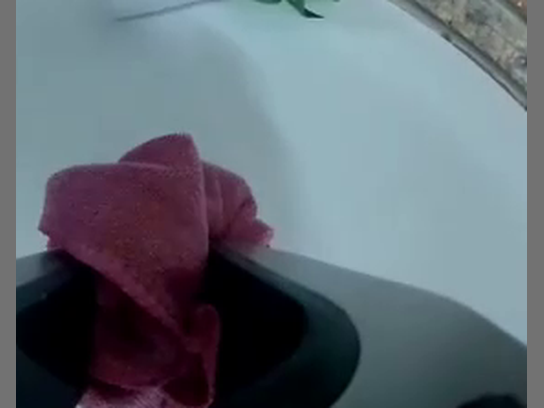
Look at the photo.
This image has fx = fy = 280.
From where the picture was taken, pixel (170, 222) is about 3.5 inches away.
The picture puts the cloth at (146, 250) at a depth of 3.3 inches.
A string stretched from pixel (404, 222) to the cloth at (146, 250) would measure 6.1 inches.
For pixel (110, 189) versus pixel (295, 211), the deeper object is pixel (295, 211).
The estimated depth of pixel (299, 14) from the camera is 9.6 inches.
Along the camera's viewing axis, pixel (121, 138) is 5.8 inches out.
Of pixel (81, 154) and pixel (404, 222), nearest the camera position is pixel (81, 154).
